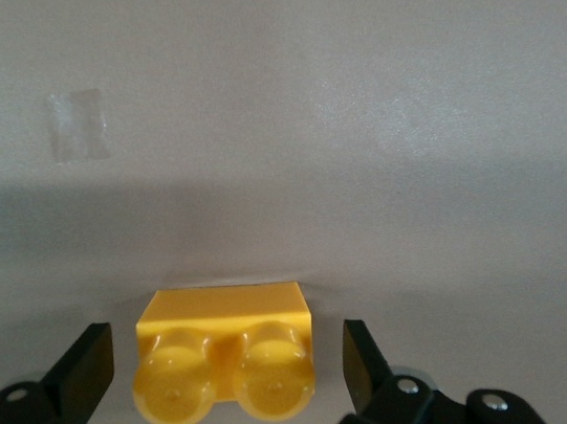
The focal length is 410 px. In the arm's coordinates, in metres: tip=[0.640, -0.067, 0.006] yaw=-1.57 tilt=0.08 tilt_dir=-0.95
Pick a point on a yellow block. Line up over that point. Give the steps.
Yellow block: at (226, 353)
Spot straight below the gripper: (229, 330)
Error right in the image ≈ -0.001 m
Error up in the image ≈ 0.001 m
Image right, in the arm's axes = (cos(yaw), sin(yaw)) = (cos(-1.57), sin(-1.57)) = (0.001, -1.000)
Image up, in the arm's axes = (-sin(yaw), cos(yaw)) = (1.000, 0.001)
Move = error right × image right + error up × image up = -0.001 × (0.001, -1.000) + 0.001 × (1.000, 0.001) = (0.001, 0.001) m
Goal = tip + move = (0.640, -0.067) + (0.001, 0.001) = (0.641, -0.066) m
Length of the move = √(0.001² + 0.001²) = 0.001 m
Lined up already (within 0.02 m)? 0.001 < 0.02, so yes
